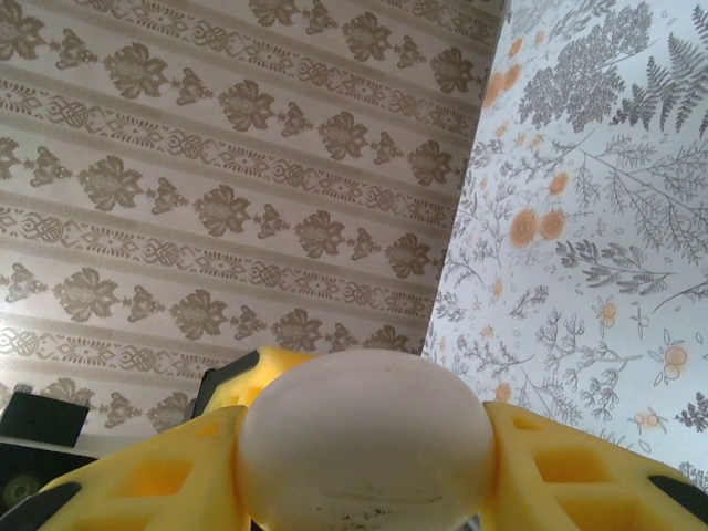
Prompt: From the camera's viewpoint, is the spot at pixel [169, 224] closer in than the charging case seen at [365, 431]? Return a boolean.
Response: false

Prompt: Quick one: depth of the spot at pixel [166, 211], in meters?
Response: 0.55 m

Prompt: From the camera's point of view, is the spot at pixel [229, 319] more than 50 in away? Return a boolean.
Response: false

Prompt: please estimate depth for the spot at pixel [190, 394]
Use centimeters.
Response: 58 cm

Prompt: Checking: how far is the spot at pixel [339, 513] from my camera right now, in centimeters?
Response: 7 cm

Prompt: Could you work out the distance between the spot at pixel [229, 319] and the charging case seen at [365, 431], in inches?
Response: 22 in

